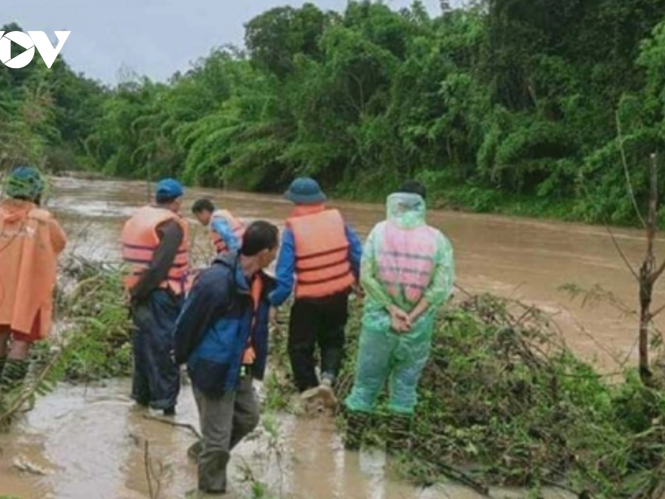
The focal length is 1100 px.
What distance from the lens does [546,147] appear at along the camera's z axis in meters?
30.8

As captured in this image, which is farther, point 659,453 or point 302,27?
point 302,27

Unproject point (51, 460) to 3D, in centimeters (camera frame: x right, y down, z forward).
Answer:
(-140, 106, 554)

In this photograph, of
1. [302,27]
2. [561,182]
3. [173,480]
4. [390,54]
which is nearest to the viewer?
[173,480]

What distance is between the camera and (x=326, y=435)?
624 centimetres

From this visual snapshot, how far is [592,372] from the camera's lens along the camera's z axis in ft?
22.7

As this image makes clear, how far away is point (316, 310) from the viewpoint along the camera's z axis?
650 centimetres

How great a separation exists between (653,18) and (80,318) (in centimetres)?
2386

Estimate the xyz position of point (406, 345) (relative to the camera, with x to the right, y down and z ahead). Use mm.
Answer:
(385, 500, 5693)

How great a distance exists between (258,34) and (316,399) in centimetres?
4143

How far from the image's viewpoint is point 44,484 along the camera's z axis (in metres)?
5.12

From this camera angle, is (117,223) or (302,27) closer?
(117,223)

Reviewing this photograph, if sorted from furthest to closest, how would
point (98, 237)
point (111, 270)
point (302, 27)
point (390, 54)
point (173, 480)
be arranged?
point (302, 27) → point (390, 54) → point (98, 237) → point (111, 270) → point (173, 480)

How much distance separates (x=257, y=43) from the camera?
46.6 metres

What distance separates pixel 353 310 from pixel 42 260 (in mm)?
2805

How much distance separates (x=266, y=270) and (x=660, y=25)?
20.9 meters

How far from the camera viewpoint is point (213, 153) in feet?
154

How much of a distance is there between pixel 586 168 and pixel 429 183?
786 cm

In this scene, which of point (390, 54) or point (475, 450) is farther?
point (390, 54)

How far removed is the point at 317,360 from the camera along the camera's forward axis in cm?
732

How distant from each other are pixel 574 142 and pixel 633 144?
16.2ft

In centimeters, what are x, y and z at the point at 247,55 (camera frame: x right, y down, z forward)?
(-401, -923, 5228)

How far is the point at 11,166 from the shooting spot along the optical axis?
142 inches
